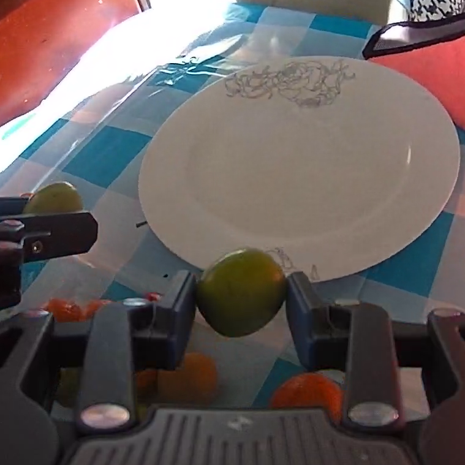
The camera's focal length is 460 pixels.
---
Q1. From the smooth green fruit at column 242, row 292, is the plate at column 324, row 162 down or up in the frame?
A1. up

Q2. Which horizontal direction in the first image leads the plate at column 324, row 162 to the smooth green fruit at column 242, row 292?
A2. left

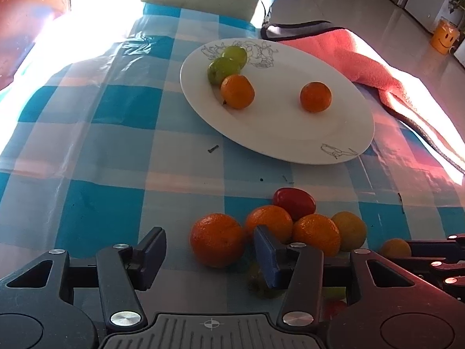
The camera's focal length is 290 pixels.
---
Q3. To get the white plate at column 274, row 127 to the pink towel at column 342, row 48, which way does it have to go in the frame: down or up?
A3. up

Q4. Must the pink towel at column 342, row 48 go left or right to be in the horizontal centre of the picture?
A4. left

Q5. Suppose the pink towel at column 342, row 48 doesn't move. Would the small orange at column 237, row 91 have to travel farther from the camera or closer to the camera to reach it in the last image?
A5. farther

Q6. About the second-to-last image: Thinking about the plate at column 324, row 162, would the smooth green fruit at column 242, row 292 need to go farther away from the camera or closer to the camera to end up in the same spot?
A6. farther

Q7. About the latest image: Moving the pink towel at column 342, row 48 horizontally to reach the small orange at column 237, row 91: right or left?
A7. left

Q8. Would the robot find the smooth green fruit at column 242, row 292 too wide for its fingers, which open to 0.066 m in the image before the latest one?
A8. Nope.

